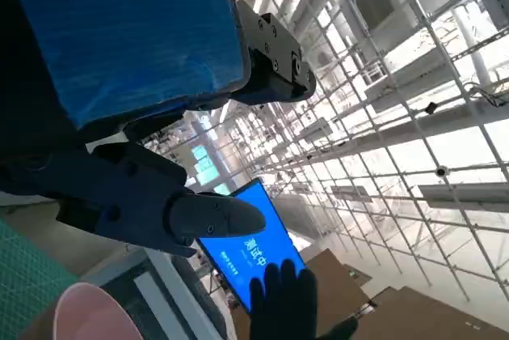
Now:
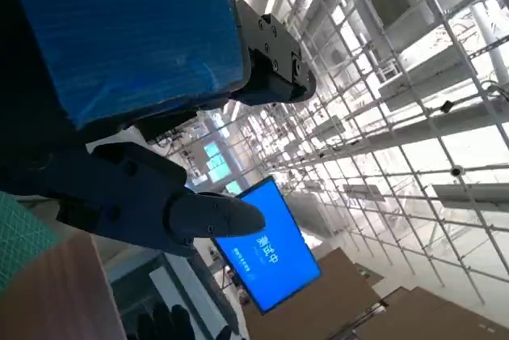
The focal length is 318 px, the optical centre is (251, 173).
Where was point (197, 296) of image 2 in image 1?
[184, 302]
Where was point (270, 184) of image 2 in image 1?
[257, 186]
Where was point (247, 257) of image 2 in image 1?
[235, 260]
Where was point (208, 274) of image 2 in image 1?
[195, 278]
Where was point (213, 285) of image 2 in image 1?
[200, 289]
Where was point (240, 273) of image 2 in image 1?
[228, 276]
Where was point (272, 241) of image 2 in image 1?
[260, 244]
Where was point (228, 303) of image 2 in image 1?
[216, 307]
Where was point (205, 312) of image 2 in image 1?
[192, 317]
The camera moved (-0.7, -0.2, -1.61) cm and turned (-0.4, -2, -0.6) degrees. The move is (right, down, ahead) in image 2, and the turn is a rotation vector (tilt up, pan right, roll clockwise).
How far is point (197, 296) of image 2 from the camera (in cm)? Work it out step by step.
Match in image 1: (184, 302)
Lens distortion: small
Corrected for the turn = (184, 302) rotated by (0.4, 2, 0.6) degrees = (194, 298)
Disparity in x = 194 − 197 = -3 px, too small to triangulate
Depth ≈ 110.8 cm
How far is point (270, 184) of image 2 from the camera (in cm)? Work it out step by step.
Match in image 1: (257, 186)
Lens distortion: small
Corrected for the turn = (257, 186) rotated by (0.4, 2, 0.6) degrees = (268, 184)
Disparity in x = 268 − 270 = -2 px, too small to triangulate
Depth ≈ 130.5 cm
